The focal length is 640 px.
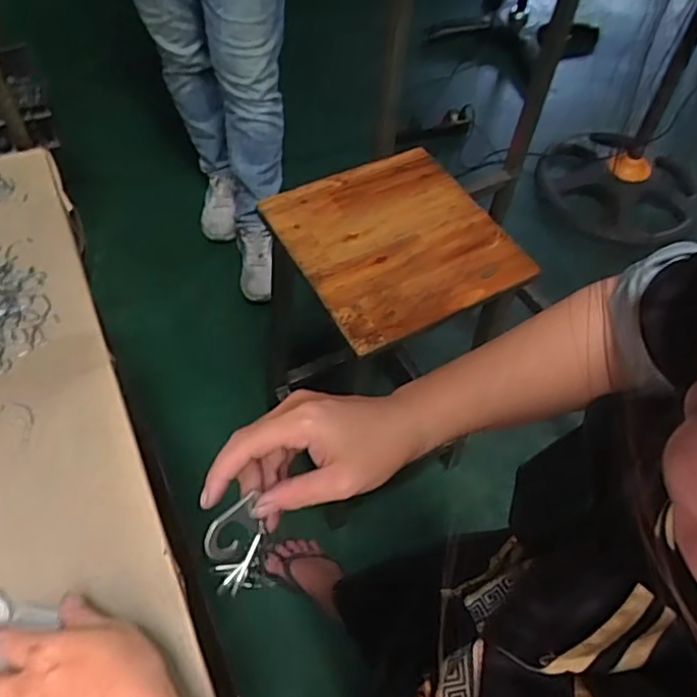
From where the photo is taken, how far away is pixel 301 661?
1.049m

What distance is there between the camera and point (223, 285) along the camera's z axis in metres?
1.680

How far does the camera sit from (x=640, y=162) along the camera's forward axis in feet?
6.981

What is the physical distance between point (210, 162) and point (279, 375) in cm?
74.7

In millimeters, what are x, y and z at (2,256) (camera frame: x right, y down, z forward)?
(-344, -92, 641)

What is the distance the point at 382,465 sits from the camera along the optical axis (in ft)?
1.269

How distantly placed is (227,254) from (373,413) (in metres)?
1.464

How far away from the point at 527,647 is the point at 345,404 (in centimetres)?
16.1

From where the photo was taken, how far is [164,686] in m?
0.361

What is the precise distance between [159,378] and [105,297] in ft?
0.933

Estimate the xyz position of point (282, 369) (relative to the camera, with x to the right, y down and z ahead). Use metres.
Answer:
(-0.152, 0.048, 1.491)

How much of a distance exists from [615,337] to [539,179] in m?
1.871

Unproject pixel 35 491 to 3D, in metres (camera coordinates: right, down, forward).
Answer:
(-0.246, 0.112, 0.506)

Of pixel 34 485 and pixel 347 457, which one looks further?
pixel 34 485

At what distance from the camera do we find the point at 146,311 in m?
1.552

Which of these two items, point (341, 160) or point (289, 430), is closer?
point (289, 430)

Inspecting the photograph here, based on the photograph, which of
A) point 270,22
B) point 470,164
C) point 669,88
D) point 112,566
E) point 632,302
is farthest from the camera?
point 470,164

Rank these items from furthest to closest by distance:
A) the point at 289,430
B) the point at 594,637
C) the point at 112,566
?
the point at 112,566, the point at 289,430, the point at 594,637

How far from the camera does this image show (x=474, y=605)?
456mm

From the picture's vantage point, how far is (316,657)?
106.4cm

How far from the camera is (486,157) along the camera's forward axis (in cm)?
232.9

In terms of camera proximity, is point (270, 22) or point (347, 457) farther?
point (270, 22)

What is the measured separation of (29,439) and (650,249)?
85.93 inches
